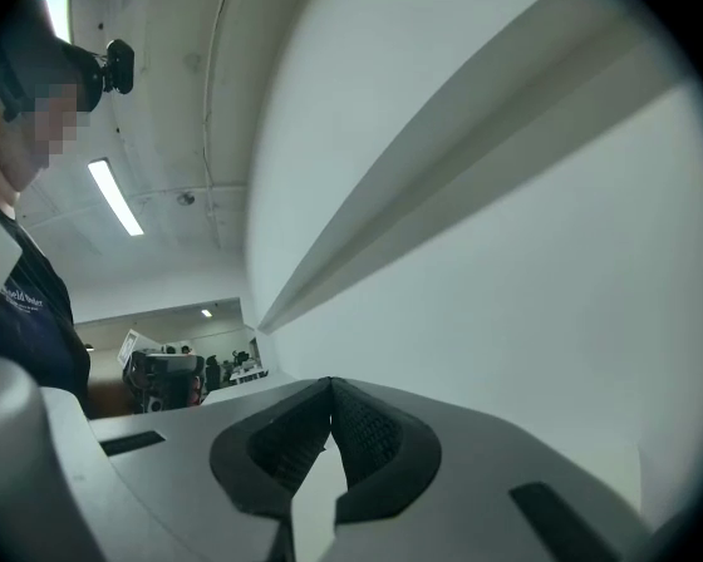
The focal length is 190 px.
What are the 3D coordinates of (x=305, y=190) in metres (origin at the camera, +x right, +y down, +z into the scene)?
(-0.176, -0.364, 0.700)

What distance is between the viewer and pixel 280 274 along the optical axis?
113.2 cm

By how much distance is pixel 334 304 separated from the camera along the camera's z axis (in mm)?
992

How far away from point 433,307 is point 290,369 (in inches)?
81.42

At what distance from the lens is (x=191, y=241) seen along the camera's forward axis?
288.9cm

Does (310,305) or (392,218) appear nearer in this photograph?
(392,218)

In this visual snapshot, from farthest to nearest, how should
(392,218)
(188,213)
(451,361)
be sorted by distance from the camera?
(188,213) > (392,218) > (451,361)

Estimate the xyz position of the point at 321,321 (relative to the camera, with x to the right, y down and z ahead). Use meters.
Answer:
(-0.181, 0.253, 1.143)

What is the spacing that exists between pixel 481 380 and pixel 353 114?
767 mm

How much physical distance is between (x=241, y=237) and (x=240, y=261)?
49.6cm

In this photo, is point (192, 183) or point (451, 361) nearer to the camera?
point (451, 361)

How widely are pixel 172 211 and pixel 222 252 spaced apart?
1.292 metres

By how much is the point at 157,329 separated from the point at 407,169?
10078mm

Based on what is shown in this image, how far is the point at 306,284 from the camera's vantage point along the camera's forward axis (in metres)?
1.228

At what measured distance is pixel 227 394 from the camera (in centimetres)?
159.1

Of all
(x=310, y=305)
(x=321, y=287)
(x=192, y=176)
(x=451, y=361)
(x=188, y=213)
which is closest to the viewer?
(x=451, y=361)

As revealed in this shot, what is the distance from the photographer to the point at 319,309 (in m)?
1.159

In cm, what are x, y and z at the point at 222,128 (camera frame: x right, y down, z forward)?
(-120.1, -151.2, 131.3)

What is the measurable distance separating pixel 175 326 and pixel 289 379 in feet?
26.303

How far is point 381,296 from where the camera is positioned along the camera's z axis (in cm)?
69.6

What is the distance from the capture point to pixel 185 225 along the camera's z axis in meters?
2.450

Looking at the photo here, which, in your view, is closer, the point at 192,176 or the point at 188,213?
the point at 192,176

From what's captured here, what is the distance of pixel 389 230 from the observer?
0.625 meters
